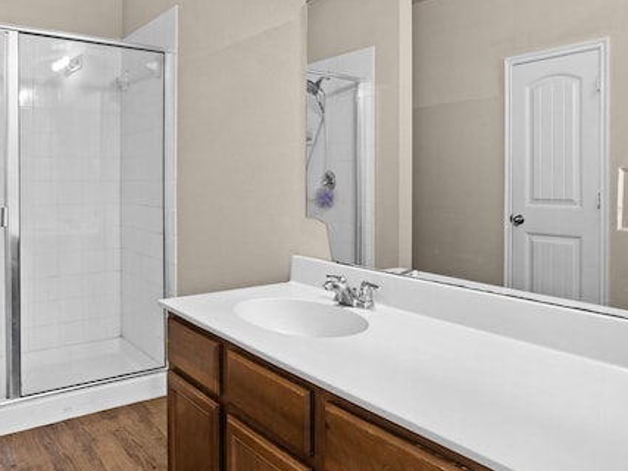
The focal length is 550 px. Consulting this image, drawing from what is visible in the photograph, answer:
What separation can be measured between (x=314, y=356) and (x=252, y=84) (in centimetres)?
147

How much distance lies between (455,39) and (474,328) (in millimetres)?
812

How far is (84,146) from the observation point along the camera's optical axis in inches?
133

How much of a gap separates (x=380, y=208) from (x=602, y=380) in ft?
2.90

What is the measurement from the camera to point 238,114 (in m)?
2.48

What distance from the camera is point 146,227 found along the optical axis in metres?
3.24

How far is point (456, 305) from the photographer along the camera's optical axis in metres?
1.56

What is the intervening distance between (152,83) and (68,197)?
0.90 m

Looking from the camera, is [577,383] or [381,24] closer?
[577,383]

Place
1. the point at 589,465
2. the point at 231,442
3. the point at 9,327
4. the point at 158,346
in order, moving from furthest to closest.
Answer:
the point at 158,346
the point at 9,327
the point at 231,442
the point at 589,465

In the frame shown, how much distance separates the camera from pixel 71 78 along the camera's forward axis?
10.4 feet

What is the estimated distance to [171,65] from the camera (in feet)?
9.78

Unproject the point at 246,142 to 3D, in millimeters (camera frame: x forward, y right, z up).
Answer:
(2443, -303, 417)

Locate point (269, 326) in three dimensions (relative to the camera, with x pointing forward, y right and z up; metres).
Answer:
(1.87, -0.15, -0.30)

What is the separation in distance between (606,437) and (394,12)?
1.35m

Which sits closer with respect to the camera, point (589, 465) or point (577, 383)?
point (589, 465)

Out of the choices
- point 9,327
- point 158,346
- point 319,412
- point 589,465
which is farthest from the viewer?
point 158,346

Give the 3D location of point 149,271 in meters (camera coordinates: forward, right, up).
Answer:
(3.25, -0.98, -0.21)

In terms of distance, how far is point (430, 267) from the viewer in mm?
1714

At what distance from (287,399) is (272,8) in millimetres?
1627

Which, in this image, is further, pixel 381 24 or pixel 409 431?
pixel 381 24

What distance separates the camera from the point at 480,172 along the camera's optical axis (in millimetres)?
1548

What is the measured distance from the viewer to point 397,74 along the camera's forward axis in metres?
1.76
